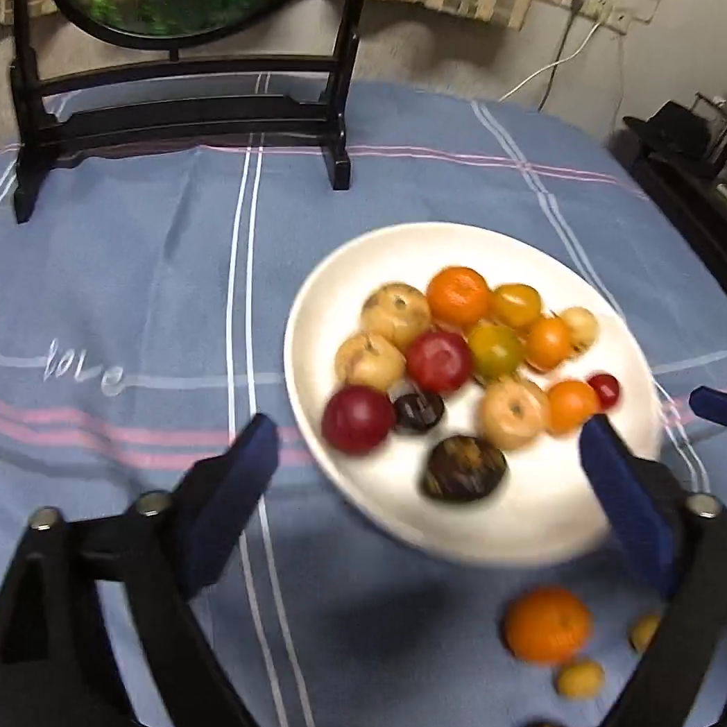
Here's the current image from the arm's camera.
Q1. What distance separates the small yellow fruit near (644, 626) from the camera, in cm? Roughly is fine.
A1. 17 centimeters from the camera.

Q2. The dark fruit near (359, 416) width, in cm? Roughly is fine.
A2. Close to 3 centimeters.

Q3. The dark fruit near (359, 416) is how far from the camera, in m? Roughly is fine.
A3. Roughly 0.20 meters from the viewpoint.

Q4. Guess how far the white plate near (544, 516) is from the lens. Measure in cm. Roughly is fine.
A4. Close to 22 centimeters.

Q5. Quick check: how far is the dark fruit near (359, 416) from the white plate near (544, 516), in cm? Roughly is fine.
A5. Estimated: 13 centimeters.

